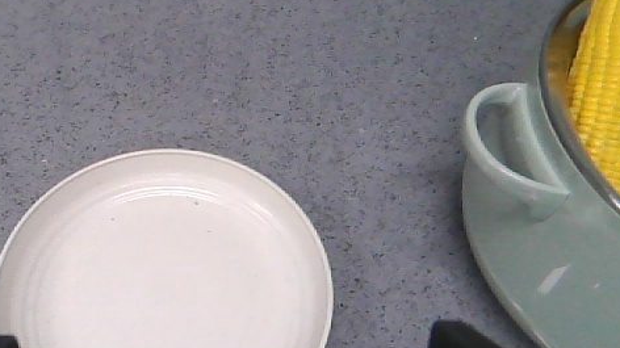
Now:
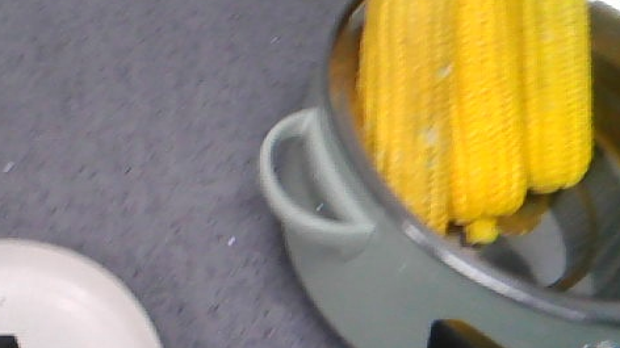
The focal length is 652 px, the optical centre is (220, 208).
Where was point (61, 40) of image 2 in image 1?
[276, 5]
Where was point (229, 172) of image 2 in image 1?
[410, 145]
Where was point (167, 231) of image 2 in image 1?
[345, 182]
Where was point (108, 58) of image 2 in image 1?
[315, 27]
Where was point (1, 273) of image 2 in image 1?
[201, 181]
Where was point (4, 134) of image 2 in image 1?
[216, 74]
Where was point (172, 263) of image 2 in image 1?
[345, 210]
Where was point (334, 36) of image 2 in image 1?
[558, 19]
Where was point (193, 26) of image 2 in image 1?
[398, 14]
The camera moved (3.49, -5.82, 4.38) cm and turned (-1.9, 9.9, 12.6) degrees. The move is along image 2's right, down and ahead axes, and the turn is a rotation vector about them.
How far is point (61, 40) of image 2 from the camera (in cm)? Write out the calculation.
Same point in image 1: (276, 5)
Lens distortion: small
Without the rotation = (276, 5) rotated by (1.9, -9.9, -12.6) degrees = (115, -15)
Parallax in y = -15 - 40 = -55 px
Pixels from centre = -15 - 208 = -223 px
Depth = (focal length * move down - pixels from centre * move ahead) / parallax = (652 * (-5.82) - (-223) * 4.38) / (-55) = (-3794.64 - (-976.74)) / (-55) = -2817.9 / (-55) = 51.2 cm
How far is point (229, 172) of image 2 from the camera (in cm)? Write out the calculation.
Same point in image 1: (410, 145)
Lens distortion: small
Without the rotation = (410, 145) rotated by (1.9, -9.9, -12.6) degrees = (274, 99)
Parallax in y = 99 - 172 = -73 px
Pixels from centre = 99 - 208 = -109 px
Depth = (focal length * move down - pixels from centre * move ahead) / parallax = (652 * (-5.82) - (-109) * 4.38) / (-73) = (-3794.64 - (-477.42)) / (-73) = -3317.22 / (-73) = 45.4 cm
